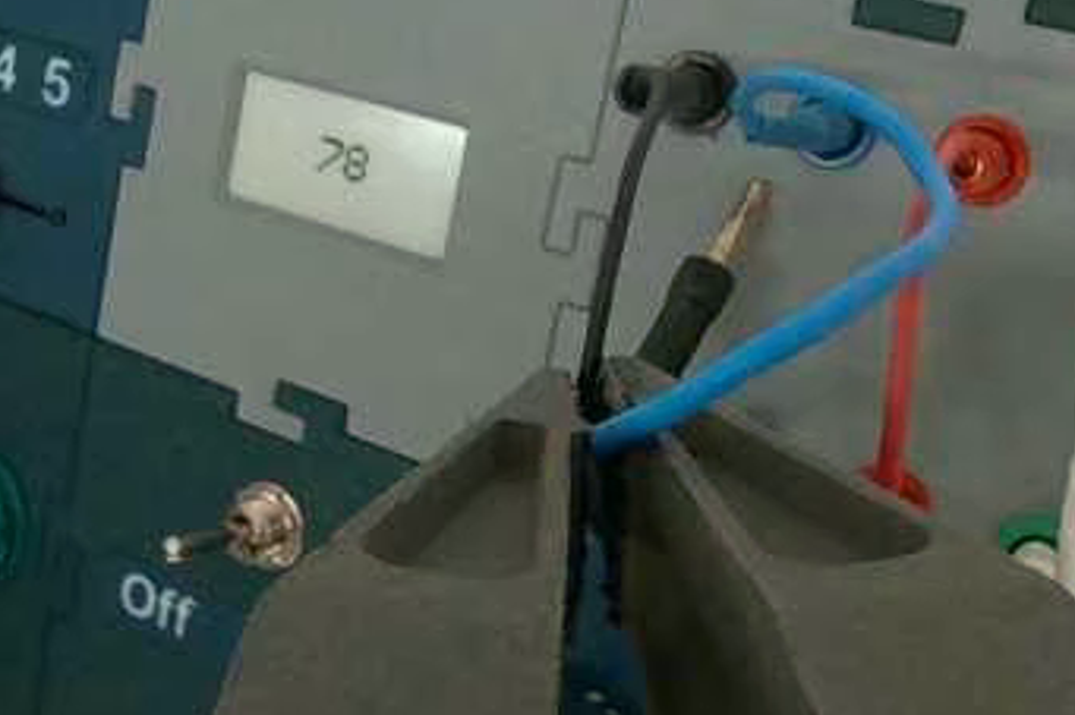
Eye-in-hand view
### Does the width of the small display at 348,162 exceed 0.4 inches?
yes

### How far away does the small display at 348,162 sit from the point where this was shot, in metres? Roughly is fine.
0.25 metres.

